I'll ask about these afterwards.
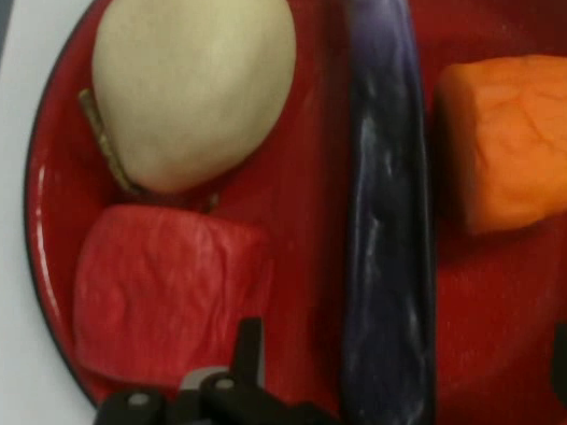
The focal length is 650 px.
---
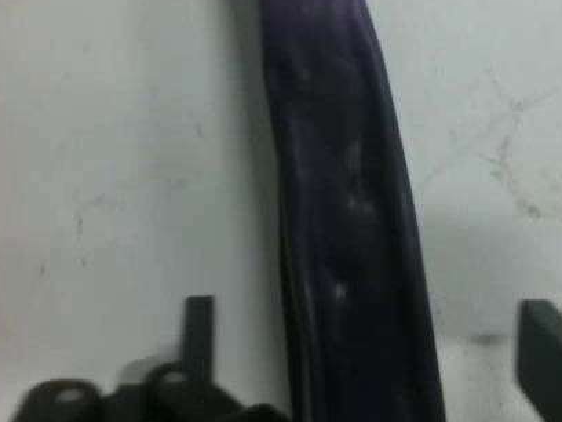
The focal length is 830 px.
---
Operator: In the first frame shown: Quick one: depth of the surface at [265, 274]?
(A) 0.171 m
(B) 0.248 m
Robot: (B) 0.248 m
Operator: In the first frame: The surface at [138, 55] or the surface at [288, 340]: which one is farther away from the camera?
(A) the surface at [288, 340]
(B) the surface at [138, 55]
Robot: (A) the surface at [288, 340]
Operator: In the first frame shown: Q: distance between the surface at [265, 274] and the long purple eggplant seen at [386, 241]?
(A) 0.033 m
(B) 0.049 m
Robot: (B) 0.049 m
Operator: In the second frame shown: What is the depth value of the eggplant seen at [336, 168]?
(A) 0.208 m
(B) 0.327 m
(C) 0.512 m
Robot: (A) 0.208 m
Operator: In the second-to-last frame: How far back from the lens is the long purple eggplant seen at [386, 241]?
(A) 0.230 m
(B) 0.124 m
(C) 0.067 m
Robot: (A) 0.230 m
